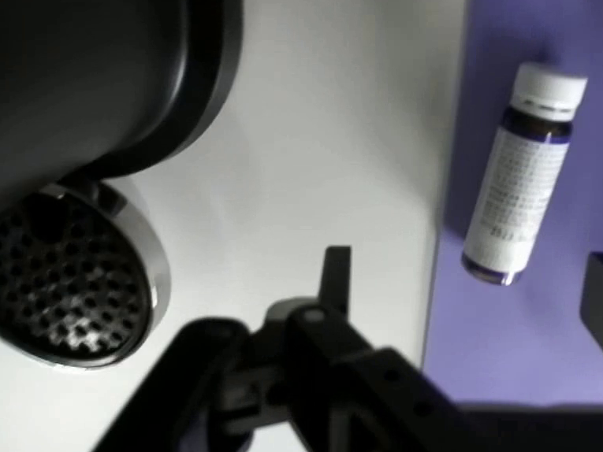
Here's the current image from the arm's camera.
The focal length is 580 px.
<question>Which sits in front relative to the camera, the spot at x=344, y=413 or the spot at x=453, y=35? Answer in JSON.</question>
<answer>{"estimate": "spot at x=344, y=413"}</answer>
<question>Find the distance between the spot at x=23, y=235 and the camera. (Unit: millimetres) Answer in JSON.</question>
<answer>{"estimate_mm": 248}</answer>
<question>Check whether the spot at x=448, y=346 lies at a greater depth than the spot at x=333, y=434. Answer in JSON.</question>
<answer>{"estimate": true}</answer>
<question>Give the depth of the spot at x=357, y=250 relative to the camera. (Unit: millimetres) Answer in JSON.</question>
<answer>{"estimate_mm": 243}</answer>
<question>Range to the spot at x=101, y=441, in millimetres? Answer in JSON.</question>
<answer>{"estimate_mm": 91}</answer>
